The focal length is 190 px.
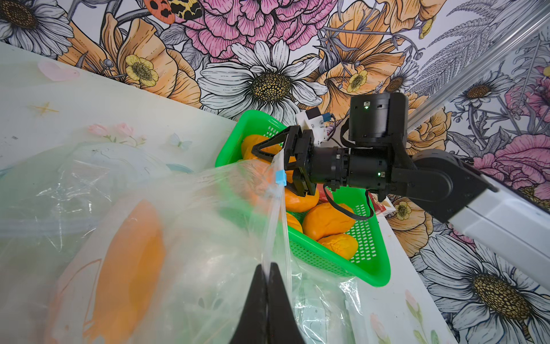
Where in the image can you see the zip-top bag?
(194, 208)

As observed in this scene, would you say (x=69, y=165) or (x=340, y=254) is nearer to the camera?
(x=69, y=165)

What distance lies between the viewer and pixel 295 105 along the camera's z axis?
564mm

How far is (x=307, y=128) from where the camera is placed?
348 mm

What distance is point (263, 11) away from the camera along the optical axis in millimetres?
373

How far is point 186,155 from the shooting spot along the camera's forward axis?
384mm

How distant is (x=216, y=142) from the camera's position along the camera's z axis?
17.81 inches

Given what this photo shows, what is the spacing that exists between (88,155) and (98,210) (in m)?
0.089

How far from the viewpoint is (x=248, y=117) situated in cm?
41.4

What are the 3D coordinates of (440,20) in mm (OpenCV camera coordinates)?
(425, -340, 478)

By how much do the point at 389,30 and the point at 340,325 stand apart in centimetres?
60.6

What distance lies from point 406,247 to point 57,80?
1.027m

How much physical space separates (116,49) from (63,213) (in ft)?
0.953

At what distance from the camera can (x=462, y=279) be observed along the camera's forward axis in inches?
22.72

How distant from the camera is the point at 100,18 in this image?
324 millimetres

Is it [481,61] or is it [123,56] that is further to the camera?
[481,61]

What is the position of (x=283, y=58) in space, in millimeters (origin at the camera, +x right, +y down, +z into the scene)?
(34, -237, 450)

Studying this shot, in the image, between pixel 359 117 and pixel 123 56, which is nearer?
pixel 359 117
